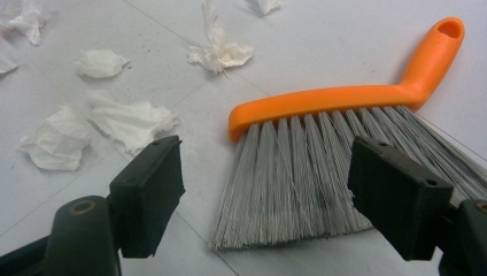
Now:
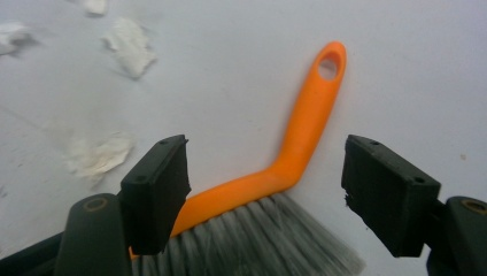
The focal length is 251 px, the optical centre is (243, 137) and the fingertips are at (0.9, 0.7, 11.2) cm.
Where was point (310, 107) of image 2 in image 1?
[433, 51]
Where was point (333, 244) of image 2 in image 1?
[470, 162]
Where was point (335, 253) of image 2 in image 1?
[476, 170]
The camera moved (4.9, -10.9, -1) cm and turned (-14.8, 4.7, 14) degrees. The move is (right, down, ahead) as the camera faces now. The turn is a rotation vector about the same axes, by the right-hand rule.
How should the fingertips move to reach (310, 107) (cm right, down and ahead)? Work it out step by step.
Same point in image 1: (433, 51)
Lens distortion: small
With the camera's turn undone = (433, 51) rotated by (14.8, -4.7, -14) degrees = (392, -70)
Parallax in y = -70 − 107 = -177 px
Pixels from centre = -70 − 137 = -207 px
Depth = (focal length × move down − pixels from centre × move ahead) ÷ parallax = (251 × (-10.9) − (-207) × (-1)) ÷ (-177) = (-2735.9 − 207) ÷ (-177) = -2942.9 ÷ (-177) = 16.6 cm
Right of the camera = (x − centre x) × depth ÷ focal length = (310 − 243) × 16.6 ÷ 251 = 4.4 cm
Down from the camera = (y − centre y) × depth ÷ focal length = (107 − 137) × 16.6 ÷ 251 = -2.0 cm
Offset = (right, down, depth) − fingertips = (4.4, -2.0, 16.6) − (0.9, 0.7, 11.2) = (3.5, -2.7, 5.4) cm
Is that point where the fingertips would close? no
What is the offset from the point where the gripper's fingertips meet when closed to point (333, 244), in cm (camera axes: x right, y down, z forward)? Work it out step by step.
Same point in image 1: (470, 162)
Lens distortion: small
With the camera's turn undone = (470, 162) rotated by (14.8, -4.7, -14) degrees = (434, 46)
Parallax in y = 46 − 244 = -198 px
Pixels from centre = 46 − 137 = -91 px
Depth = (focal length × move down − pixels from centre × move ahead) ÷ parallax = (251 × (-10.9) − (-91) × (-1)) ÷ (-198) = (-2735.9 − 91) ÷ (-198) = -2826.9 ÷ (-198) = 14.3 cm
Right of the camera = (x − centre x) × depth ÷ focal length = (333 − 243) × 14.3 ÷ 251 = 5.1 cm
Down from the camera = (y − centre y) × depth ÷ focal length = (244 − 137) × 14.3 ÷ 251 = 6.1 cm
Offset = (right, down, depth) − fingertips = (5.1, 6.1, 14.3) − (0.9, 0.7, 11.2) = (4.2, 5.4, 3.1) cm
Is that point where the fingertips would close? no
